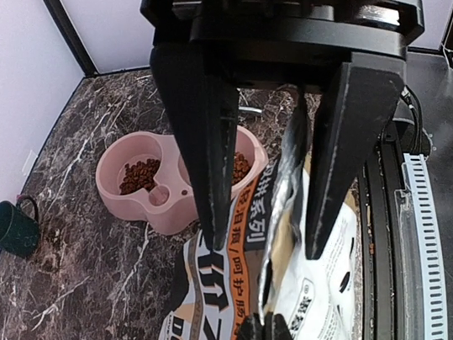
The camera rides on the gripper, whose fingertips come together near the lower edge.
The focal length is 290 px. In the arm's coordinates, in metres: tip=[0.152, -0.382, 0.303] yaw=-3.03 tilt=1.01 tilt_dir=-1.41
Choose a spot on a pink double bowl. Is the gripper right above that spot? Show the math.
Pink double bowl: at (166, 207)
Going straight down, the gripper lands at: (281, 338)
Gap right in the image ≈ -0.156 m
Gap up in the image ≈ 0.173 m
Image right, in the arm's axes = (cos(yaw), sin(yaw)) = (cos(-3.03), sin(-3.03)) = (-0.994, -0.111)
Image up, in the arm's axes = (-sin(yaw), cos(yaw)) = (0.111, -0.994)
Move = gap right * image right + gap up * image up = -0.156 * (-0.994, -0.111) + 0.173 * (0.111, -0.994) = (0.174, -0.155) m
Goal = tip + move = (0.152, -0.382) + (0.174, -0.155) = (0.326, -0.537) m
Distance to move = sqrt(0.174^2 + (-0.155)^2) = 0.233 m
Lined up (within 0.02 m)? 0.233 >= 0.02, so no
